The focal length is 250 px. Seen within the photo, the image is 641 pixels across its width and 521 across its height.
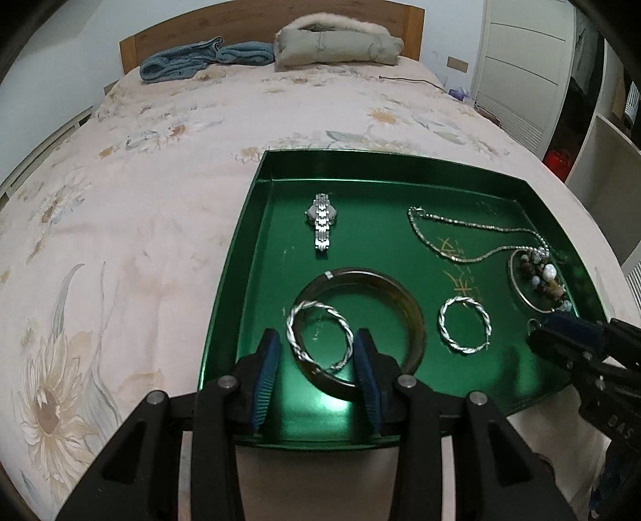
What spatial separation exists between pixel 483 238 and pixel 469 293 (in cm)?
7.1

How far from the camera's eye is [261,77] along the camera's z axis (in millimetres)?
664

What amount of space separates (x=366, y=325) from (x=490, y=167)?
33.7cm

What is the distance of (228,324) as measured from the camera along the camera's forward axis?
0.12 m

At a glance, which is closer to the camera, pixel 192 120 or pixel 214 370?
pixel 214 370

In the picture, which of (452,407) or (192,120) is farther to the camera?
(192,120)

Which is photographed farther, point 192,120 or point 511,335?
point 192,120

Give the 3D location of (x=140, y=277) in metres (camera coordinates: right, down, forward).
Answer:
(-0.130, 0.005, 0.147)

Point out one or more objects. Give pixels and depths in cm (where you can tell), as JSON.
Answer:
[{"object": "green tray", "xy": [361, 154], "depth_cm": 20.7}, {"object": "brown bangle", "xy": [409, 305]}, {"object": "twisted silver hoop", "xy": [321, 341]}, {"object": "padded jacket", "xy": [337, 40]}, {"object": "floral bedsheet", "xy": [120, 241], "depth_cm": 16.9}, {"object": "wardrobe", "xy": [521, 80]}]

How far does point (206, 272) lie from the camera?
0.496 feet

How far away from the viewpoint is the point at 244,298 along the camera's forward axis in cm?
14.1

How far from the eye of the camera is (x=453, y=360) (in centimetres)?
12.0

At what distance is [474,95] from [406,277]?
1879mm

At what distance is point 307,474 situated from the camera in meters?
0.09

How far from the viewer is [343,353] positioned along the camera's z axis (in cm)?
12.4

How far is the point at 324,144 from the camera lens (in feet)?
0.86

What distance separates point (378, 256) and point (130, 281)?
7.23 inches

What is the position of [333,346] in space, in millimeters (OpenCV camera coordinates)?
(9, 40, 126)
